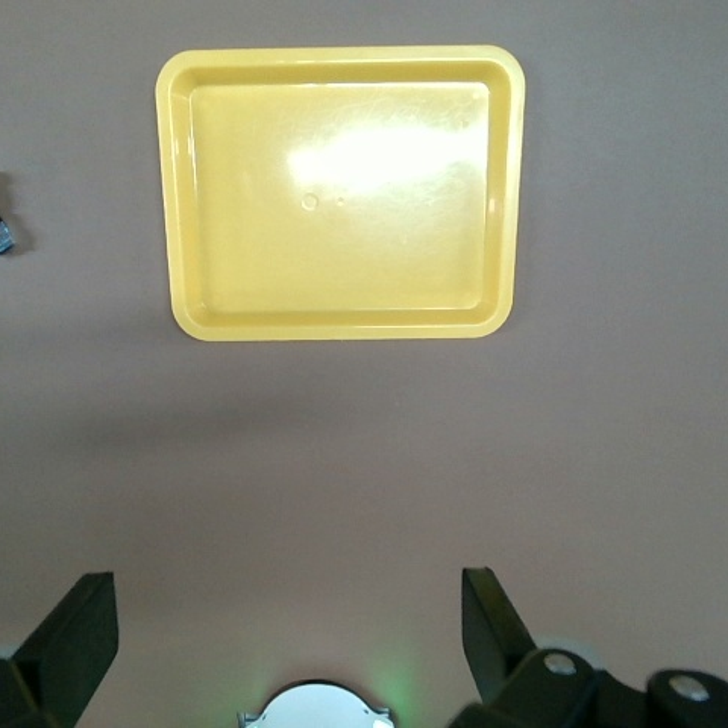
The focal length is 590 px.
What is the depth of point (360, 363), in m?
0.61
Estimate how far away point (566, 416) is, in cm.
62.1
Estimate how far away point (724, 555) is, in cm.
65.8
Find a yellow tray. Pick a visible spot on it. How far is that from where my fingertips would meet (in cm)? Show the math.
Where the fingertips would meet: at (289, 580), depth ≈ 16.4 cm
Yellow tray: at (343, 181), depth ≈ 56.6 cm
Ahead = object depth - fingertip depth = 56.6 - 16.4 = 40.2 cm
Right of the fingertips ≈ 2.6 cm
Down from the fingertips ≈ -23.9 cm
Total distance = sqrt(ahead^2 + right^2 + down^2) = sqrt(40.2^2 + 2.6^2 + (-23.9)^2) = 46.8 cm
